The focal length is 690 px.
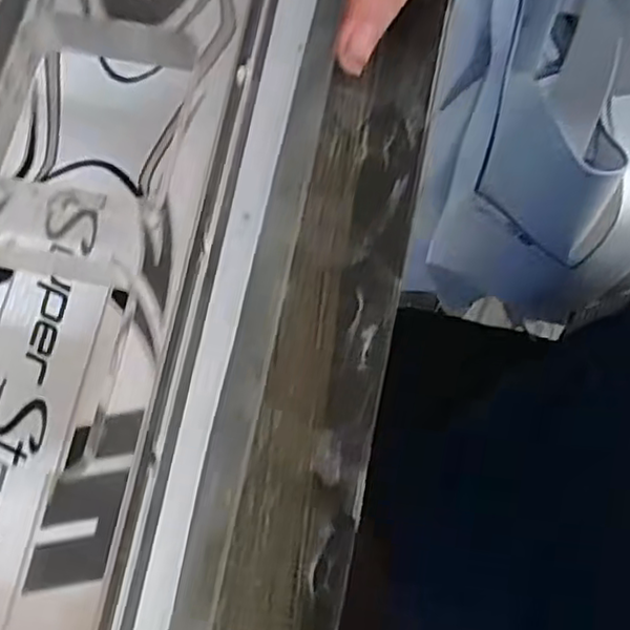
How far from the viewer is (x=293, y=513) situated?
20.7 centimetres

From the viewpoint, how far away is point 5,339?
0.722ft

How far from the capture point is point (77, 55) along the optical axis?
0.860 ft

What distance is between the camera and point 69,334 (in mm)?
222

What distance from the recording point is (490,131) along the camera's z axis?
49.8 cm

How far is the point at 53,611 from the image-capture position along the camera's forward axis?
179 mm

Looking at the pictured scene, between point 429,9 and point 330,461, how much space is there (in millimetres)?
183

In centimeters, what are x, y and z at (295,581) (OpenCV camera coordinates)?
(-0.7, 8.0, 19.7)

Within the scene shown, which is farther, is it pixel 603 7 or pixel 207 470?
pixel 603 7

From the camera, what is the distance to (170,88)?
265 mm

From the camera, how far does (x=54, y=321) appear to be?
22.5cm

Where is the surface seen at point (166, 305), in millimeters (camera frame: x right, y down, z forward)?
(-49, -2, 222)

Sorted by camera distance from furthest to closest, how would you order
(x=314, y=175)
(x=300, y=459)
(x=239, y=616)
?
(x=314, y=175) → (x=300, y=459) → (x=239, y=616)

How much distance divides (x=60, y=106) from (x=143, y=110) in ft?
0.10

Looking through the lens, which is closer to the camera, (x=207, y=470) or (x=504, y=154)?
(x=207, y=470)

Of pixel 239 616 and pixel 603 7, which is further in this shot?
pixel 603 7

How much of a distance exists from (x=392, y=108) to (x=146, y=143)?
0.09m

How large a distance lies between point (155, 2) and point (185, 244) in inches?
4.03

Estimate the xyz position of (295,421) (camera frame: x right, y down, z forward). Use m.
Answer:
(-0.007, 0.035, 0.219)

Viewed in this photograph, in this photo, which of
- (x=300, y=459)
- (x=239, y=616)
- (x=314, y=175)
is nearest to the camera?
(x=239, y=616)

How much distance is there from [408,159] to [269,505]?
0.13 m

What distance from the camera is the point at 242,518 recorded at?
0.670 feet

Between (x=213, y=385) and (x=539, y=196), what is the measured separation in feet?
1.25
